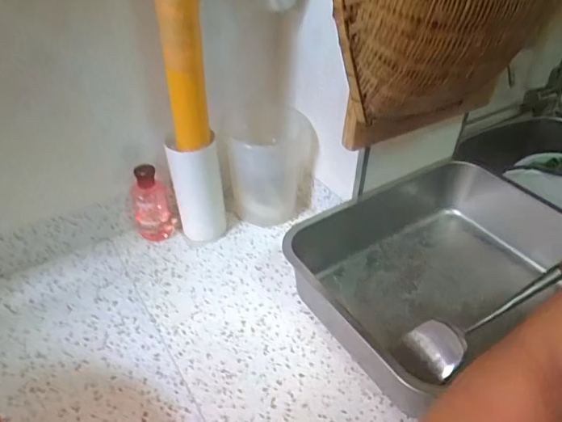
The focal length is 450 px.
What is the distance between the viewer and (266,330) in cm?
60.7

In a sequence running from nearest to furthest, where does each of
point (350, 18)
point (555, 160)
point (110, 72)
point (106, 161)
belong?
point (350, 18)
point (110, 72)
point (106, 161)
point (555, 160)

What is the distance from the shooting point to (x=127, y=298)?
64.2 cm

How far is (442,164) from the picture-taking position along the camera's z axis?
73.4cm

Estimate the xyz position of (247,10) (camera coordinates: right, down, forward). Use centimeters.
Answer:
(-4.7, -28.0, 63.0)

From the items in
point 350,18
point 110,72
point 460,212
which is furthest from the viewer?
point 460,212

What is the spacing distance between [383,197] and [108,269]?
1.424 ft

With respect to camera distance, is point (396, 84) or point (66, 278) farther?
point (66, 278)

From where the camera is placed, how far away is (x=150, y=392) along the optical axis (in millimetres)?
536

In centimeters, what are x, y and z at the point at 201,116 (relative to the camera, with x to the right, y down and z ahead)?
(-10.8, -12.9, 61.4)

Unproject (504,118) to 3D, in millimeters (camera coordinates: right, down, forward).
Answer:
(536, -222, 1083)

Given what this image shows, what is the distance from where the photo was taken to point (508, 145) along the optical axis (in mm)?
1010

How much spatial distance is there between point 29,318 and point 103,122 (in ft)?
0.936

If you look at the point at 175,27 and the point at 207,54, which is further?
the point at 207,54

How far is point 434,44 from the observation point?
0.423 m

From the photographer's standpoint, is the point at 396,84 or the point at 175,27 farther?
the point at 175,27

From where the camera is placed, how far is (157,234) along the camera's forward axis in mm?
735

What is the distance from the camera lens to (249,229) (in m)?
0.754

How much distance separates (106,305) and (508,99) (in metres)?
1.044

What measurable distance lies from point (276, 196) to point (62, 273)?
0.347m

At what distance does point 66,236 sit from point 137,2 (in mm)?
359

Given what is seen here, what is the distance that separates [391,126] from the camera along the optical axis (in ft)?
1.854

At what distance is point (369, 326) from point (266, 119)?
1.184 feet
